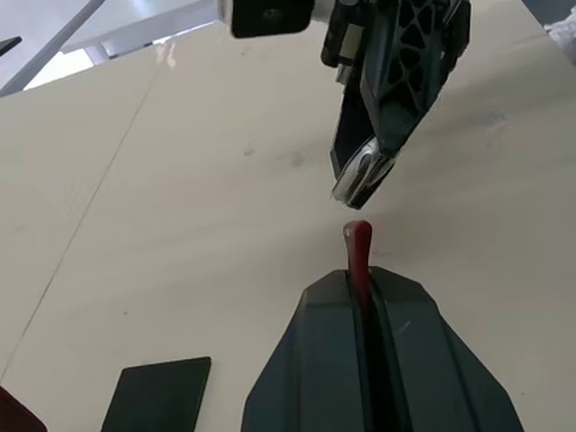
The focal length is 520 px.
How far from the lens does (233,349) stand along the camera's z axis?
0.950ft

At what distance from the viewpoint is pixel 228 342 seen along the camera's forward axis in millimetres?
294

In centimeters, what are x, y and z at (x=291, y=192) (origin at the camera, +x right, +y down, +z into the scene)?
(0.3, -1.6, 38.2)

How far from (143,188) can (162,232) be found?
0.081 metres

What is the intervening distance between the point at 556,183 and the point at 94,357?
0.298 m

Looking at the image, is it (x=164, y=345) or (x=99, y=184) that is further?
(x=99, y=184)

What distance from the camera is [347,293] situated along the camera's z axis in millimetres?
82

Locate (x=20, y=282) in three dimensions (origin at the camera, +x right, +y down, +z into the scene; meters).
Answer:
(-0.216, 0.055, 0.430)

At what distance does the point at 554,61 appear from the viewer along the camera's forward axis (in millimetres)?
393

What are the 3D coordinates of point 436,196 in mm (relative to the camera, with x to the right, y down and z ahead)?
(93, -12, 323)

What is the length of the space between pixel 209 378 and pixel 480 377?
0.767 feet

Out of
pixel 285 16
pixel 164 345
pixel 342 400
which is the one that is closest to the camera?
pixel 342 400

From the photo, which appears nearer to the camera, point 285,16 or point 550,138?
point 285,16

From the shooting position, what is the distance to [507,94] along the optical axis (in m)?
0.381

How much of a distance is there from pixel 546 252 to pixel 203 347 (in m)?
0.194

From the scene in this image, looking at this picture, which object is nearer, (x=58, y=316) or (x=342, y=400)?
(x=342, y=400)

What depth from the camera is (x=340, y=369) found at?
0.066 meters

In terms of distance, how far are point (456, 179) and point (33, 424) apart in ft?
0.862

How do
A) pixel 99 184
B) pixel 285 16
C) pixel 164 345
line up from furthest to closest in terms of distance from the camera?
pixel 99 184 > pixel 164 345 > pixel 285 16

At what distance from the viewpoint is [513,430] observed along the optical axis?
0.198 ft

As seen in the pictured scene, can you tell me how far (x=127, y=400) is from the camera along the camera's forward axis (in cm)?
28.5

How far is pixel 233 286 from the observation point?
12.92 inches

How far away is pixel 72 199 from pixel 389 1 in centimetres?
39.4
